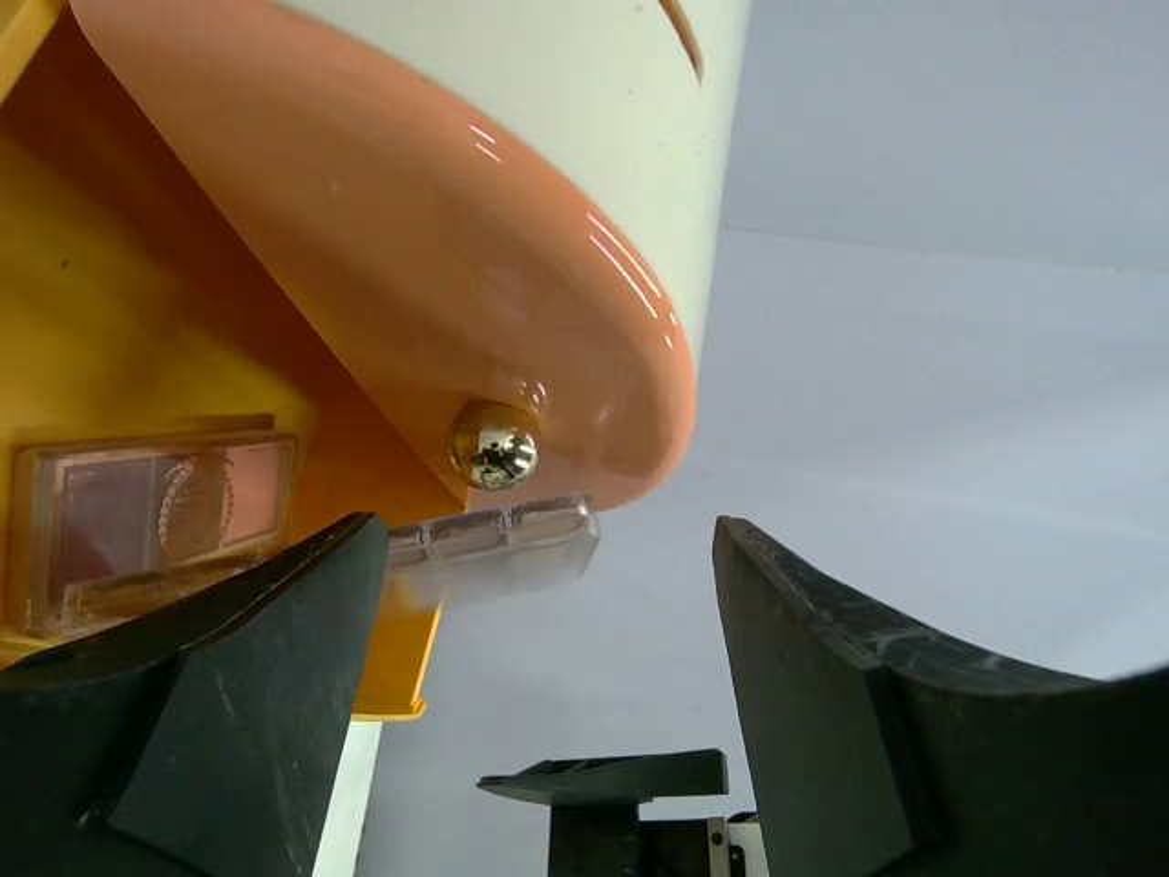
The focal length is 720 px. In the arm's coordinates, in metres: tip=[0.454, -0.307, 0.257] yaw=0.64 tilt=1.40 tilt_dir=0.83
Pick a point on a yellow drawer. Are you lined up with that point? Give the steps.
Yellow drawer: pixel (128, 329)
Spot straight below the gripper: (34, 459)
Gap right in the picture ≈ 0.045 m
Gap up in the picture ≈ 0.009 m
Picture right, in the arm's axes = (cos(yaw), sin(yaw)) = (cos(0.64), sin(0.64)) = (0.802, 0.597)
Picture up, in the arm's axes = (-sin(yaw), cos(yaw)) = (-0.597, 0.802)
Move = gap right × picture right + gap up × picture up = 0.045 × (0.802, 0.597) + 0.009 × (-0.597, 0.802) = (0.031, 0.034) m
New position = tip + move = (0.454, -0.307) + (0.031, 0.034) = (0.485, -0.273) m
Distance to move = √(0.031² + 0.034²) = 0.046 m
Lined up (within 0.02 m)? 0.046 ≥ 0.02, so no
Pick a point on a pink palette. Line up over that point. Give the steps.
Pink palette: pixel (156, 521)
Spot straight below the gripper: (34, 459)
Gap right in the picture ≈ 0.020 m
Gap up in the picture ≈ -0.041 m
Picture right, in the arm's axes = (cos(yaw), sin(yaw)) = (cos(0.64), sin(0.64)) = (0.802, 0.597)
Picture up, in the arm's axes = (-sin(yaw), cos(yaw)) = (-0.597, 0.802)
Move = gap right × picture right + gap up × picture up = 0.020 × (0.802, 0.597) + (-0.041) × (-0.597, 0.802) = (0.041, -0.021) m
New position = tip + move = (0.454, -0.307) + (0.041, -0.021) = (0.495, -0.328) m
Distance to move = √(0.041² + (-0.021)²) = 0.046 m
Lined up before the move (within 0.02 m)? 0.046 ≥ 0.02, so no
